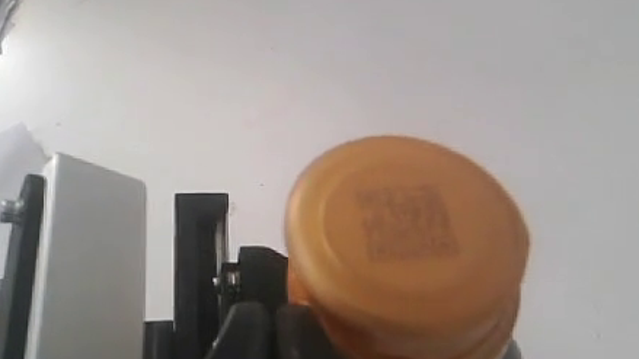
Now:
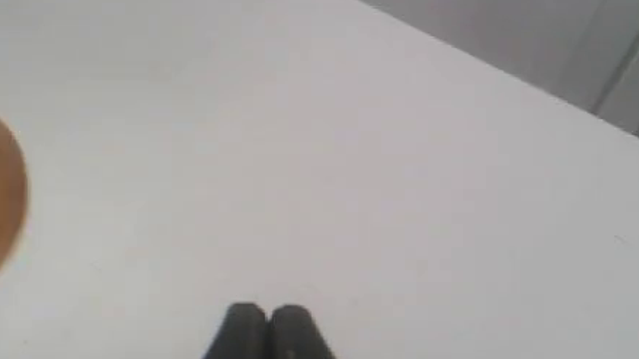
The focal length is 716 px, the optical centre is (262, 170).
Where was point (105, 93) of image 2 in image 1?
[479, 114]
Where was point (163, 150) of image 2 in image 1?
[554, 181]
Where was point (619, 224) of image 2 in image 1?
out of view
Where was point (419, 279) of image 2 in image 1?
out of view
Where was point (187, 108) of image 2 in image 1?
[575, 136]
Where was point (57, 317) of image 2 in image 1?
hidden
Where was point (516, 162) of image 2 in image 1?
out of view
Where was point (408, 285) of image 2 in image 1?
out of view
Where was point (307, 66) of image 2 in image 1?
out of view
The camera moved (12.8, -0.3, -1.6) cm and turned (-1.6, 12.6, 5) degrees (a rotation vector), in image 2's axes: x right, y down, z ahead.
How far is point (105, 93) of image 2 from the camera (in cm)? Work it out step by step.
Same point in image 1: (479, 114)
Lens distortion: small
Without the rotation = (479, 114) rotated by (1.6, -12.6, -5) degrees = (310, 85)
Parallax in x = 310 - 105 = 205 px
Pixels from centre = 310 - 262 = 48 px
Depth = (focal length × move right - pixels from centre × move ahead) / parallax = (716 × 12.8 - 48 × (-1.6)) / 205 = (9164.8 - (-76.8)) / 205 = 9241.6 / 205 = 45.1 cm
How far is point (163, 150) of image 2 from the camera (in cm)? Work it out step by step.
Same point in image 1: (554, 181)
Lens distortion: small
Without the rotation = (554, 181) rotated by (1.6, -12.6, -5) degrees = (382, 144)
Parallax in x = 382 - 163 = 219 px
Pixels from centre = 382 - 262 = 120 px
Depth = (focal length × move right - pixels from centre × move ahead) / parallax = (716 × 12.8 - 120 × (-1.6)) / 219 = (9164.8 - (-192)) / 219 = 9356.8 / 219 = 42.7 cm
